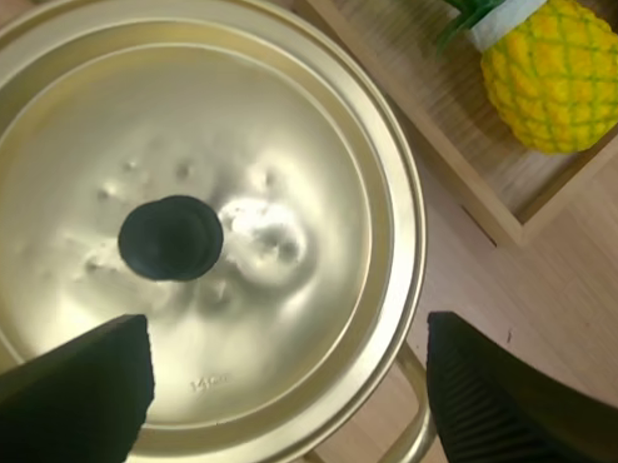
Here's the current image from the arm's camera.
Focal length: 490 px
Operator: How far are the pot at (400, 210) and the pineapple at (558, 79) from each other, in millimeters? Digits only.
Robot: 87
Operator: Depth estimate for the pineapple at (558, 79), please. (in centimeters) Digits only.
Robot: 18.7
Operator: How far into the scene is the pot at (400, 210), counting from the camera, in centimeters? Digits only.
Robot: 17.3
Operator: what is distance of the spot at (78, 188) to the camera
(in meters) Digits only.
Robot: 0.163
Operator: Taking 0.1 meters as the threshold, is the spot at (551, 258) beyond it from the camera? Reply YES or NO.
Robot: YES.
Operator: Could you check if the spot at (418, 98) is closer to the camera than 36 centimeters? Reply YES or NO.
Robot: YES.
